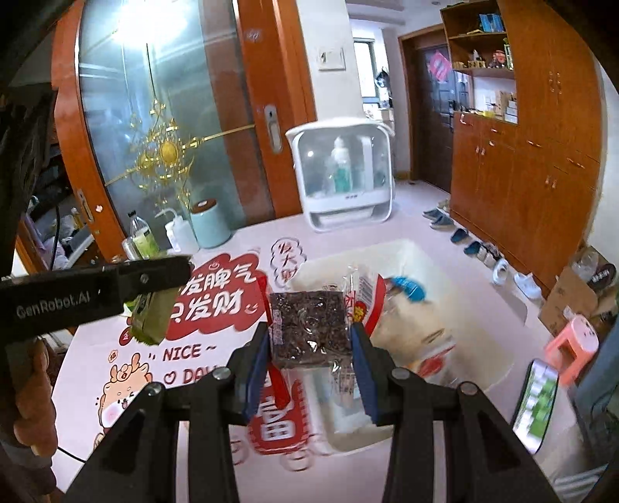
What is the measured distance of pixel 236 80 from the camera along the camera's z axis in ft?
1.744

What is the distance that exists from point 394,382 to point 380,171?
60.3cm

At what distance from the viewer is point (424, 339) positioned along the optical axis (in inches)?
12.91

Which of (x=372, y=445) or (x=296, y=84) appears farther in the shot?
(x=296, y=84)

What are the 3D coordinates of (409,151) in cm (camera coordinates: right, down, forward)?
(138.5, -160.6, 281.1)

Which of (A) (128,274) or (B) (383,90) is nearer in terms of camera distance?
(A) (128,274)

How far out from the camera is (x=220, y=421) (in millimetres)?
60

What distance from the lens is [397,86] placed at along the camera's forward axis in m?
2.312

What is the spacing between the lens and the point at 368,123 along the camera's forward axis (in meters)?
0.511

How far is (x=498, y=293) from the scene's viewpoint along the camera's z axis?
38.0 centimetres

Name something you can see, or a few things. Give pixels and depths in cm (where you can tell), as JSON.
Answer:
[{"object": "phone", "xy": [536, 406]}, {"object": "green packet", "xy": [151, 317], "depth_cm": 11.7}, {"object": "white bin", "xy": [406, 252], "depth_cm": 43.4}, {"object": "pink stool", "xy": [573, 344]}]

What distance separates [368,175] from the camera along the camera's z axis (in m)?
0.576

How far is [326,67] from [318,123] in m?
0.237

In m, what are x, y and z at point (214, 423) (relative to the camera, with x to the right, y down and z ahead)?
(-0.030, 0.049, 0.057)

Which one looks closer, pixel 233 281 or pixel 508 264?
pixel 233 281

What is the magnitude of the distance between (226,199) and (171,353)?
21.74 inches

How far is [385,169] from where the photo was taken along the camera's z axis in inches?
22.60

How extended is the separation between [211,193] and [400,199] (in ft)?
7.564
